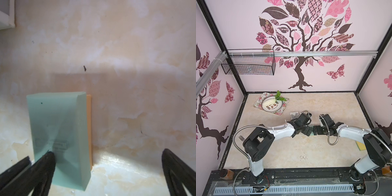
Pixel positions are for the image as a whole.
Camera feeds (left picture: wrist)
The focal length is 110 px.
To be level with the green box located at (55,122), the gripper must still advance 0.8 cm.
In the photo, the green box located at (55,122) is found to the left of the gripper.
